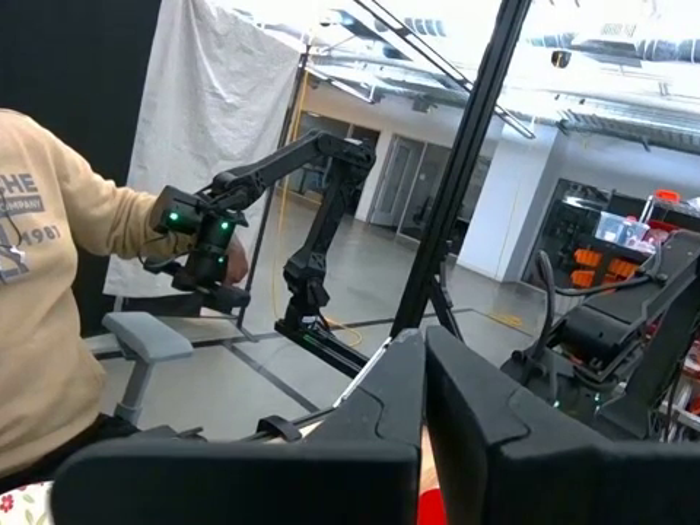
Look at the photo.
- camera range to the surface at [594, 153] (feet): 17.0
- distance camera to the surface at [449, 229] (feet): 2.7
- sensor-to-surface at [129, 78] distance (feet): 7.2
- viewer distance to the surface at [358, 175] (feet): 2.9
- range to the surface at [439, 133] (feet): 17.0
